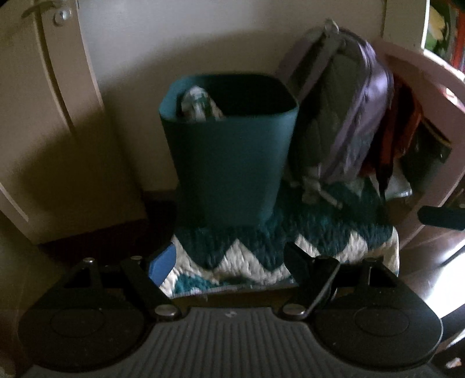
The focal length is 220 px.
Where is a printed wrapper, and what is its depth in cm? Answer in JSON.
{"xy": [199, 103], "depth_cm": 40.2}
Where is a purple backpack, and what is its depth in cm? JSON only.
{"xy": [345, 122], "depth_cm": 40.8}
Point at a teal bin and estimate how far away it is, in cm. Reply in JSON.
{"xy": [229, 151], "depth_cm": 31.3}
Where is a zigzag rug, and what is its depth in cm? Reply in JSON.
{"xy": [265, 249], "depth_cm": 45.6}
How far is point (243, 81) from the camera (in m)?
0.435
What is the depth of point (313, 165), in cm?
49.5
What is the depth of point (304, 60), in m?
0.469
